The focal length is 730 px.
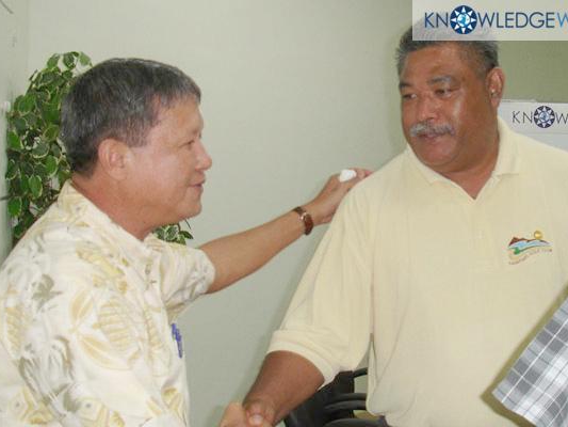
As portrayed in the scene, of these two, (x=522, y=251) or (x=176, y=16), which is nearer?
(x=522, y=251)

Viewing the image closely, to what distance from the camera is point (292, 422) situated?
2422 mm

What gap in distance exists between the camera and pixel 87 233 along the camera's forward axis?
1293 mm

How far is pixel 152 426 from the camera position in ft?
3.70

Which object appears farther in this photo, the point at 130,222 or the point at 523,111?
the point at 523,111

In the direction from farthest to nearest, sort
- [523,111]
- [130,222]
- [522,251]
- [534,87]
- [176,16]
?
[534,87] > [176,16] > [523,111] > [522,251] > [130,222]

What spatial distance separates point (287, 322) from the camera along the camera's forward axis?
6.55 feet

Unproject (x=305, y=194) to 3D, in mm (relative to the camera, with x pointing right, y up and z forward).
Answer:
(138, 121, 4717)

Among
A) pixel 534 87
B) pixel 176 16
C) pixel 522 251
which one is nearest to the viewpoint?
pixel 522 251

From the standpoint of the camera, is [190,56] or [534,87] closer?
[190,56]

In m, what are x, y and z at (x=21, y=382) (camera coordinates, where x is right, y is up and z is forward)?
(-0.43, -0.28, 1.21)

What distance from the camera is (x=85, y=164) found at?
1.44 m

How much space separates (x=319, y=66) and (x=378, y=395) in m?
3.10

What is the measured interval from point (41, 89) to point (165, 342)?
97.3 inches

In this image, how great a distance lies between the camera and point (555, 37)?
206 inches

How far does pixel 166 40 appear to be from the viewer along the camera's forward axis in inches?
172

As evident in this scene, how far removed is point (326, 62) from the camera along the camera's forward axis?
4708 mm

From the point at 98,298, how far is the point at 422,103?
1.19m

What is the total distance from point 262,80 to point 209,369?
1845 mm

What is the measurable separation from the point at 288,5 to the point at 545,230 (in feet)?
10.2

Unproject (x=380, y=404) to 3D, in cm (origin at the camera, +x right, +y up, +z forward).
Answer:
(26, -50, 193)

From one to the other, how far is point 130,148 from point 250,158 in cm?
318

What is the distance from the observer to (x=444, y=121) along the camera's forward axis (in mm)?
2020
